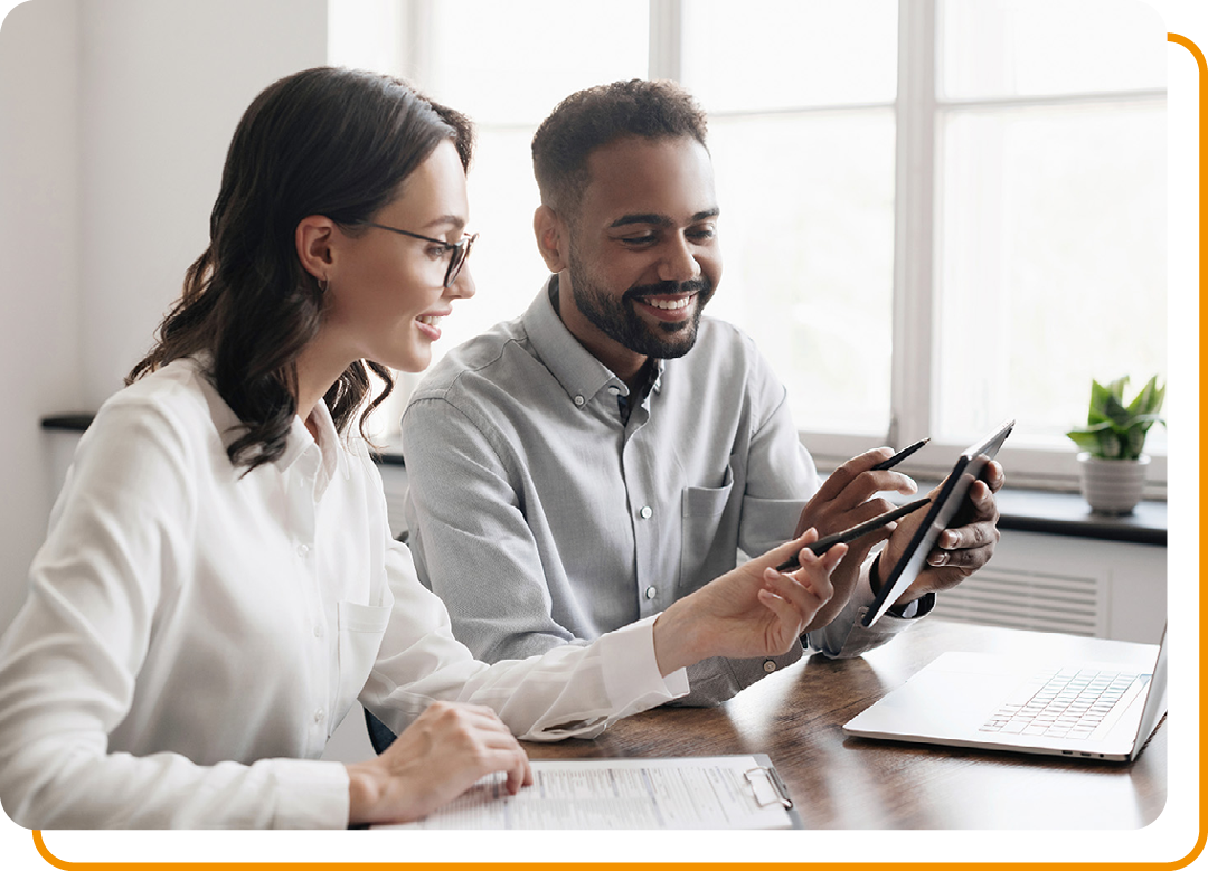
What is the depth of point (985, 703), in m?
1.303
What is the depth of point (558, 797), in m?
1.021
